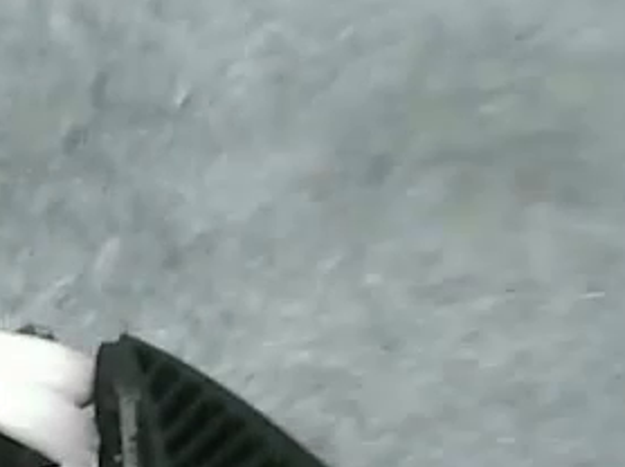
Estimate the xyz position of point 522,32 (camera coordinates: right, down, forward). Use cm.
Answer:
(3.8, -3.7, 19.9)

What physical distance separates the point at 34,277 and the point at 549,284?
0.103 m

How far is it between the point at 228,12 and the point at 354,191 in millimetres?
43

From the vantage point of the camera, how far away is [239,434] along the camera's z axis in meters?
0.116

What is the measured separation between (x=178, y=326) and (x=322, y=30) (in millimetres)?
64

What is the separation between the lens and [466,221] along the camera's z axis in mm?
208

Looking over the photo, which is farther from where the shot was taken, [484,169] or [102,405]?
[484,169]

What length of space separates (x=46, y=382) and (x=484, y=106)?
0.360 feet

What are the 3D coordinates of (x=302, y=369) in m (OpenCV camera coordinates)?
(-0.002, 0.028, 0.211)

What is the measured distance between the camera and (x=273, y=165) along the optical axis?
198 millimetres

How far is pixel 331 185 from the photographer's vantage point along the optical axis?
0.201 metres

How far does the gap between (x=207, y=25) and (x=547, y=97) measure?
66mm

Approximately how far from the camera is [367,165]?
0.201 metres

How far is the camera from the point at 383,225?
0.205 meters

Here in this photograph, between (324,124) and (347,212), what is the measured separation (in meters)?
0.018

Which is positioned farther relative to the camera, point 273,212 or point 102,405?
point 273,212

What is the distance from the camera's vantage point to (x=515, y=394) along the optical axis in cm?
22.1

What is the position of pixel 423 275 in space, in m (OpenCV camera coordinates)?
(0.022, 0.008, 0.210)

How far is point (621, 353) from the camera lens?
0.222 metres

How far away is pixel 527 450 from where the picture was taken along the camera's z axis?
0.225 metres
